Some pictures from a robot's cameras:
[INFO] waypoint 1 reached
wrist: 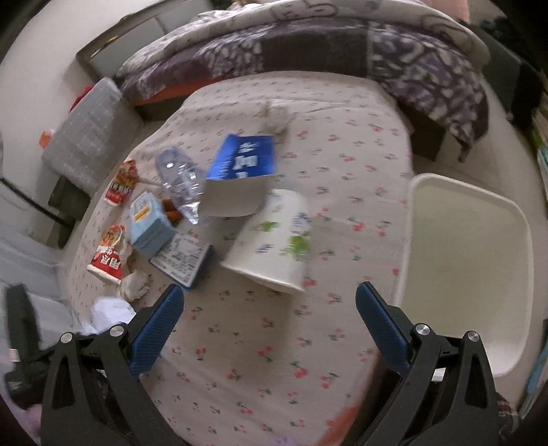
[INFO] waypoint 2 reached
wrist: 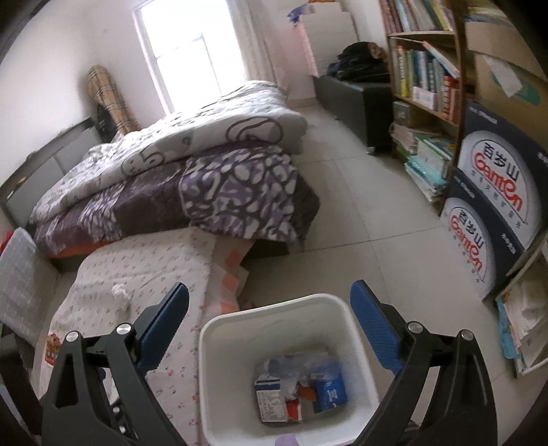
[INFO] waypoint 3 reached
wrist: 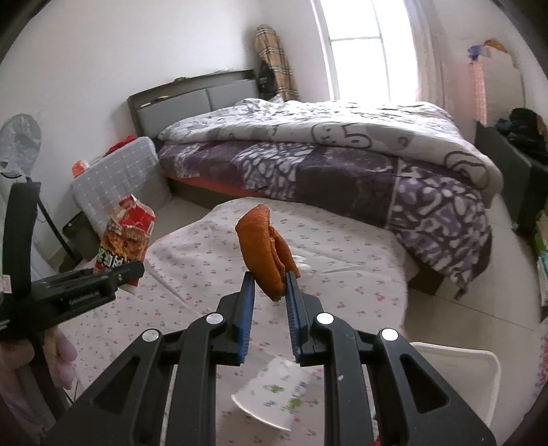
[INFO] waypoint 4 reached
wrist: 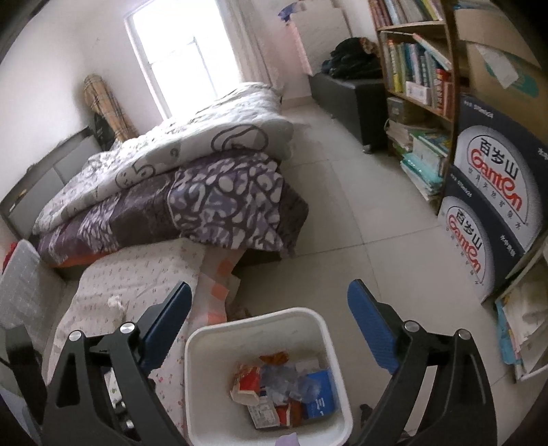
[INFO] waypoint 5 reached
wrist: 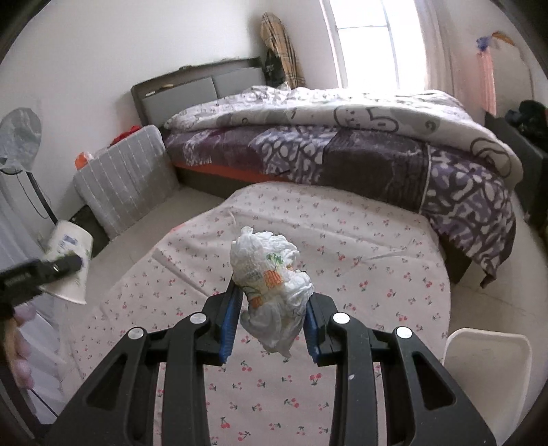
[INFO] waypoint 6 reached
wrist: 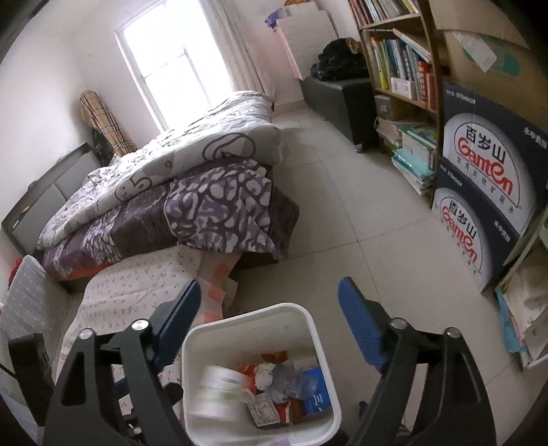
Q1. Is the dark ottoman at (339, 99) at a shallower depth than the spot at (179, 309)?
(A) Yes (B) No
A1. B

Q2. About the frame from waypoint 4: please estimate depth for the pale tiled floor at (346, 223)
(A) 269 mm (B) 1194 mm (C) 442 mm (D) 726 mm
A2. D

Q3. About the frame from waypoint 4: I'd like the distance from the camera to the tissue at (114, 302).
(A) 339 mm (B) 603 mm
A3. A

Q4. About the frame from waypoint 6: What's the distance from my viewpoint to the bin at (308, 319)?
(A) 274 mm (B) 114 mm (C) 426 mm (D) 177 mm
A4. A

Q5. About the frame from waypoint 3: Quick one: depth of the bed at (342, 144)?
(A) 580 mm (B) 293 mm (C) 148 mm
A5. A

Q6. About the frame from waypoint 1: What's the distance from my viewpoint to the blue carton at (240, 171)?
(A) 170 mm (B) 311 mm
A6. A

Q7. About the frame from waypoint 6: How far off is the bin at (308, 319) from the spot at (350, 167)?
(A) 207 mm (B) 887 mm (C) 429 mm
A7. B

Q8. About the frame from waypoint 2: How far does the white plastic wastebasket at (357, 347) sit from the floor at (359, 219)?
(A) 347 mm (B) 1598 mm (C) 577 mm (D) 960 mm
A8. C

